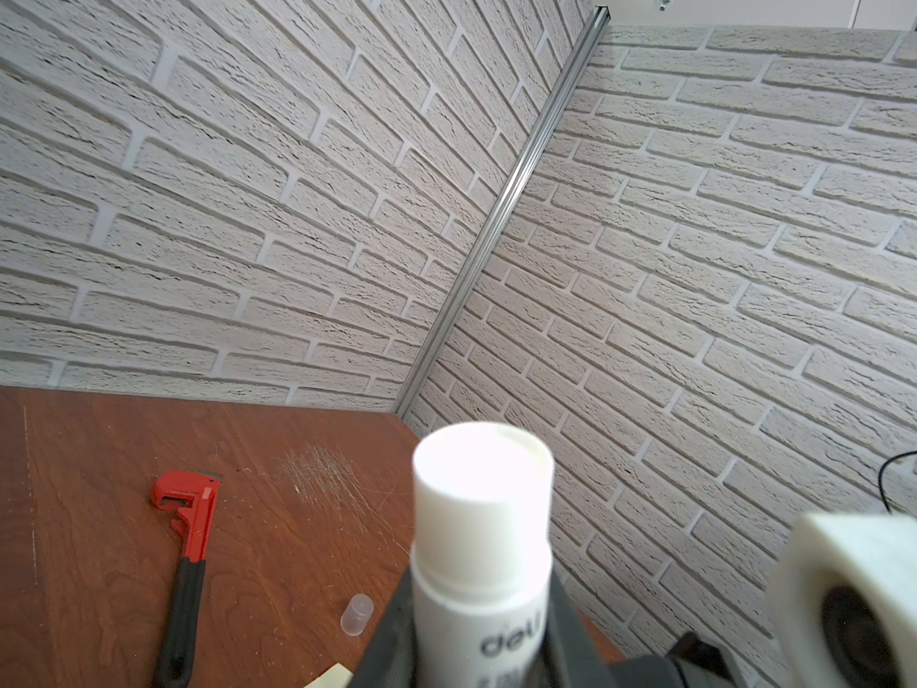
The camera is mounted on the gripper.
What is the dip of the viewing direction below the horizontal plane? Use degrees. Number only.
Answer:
9
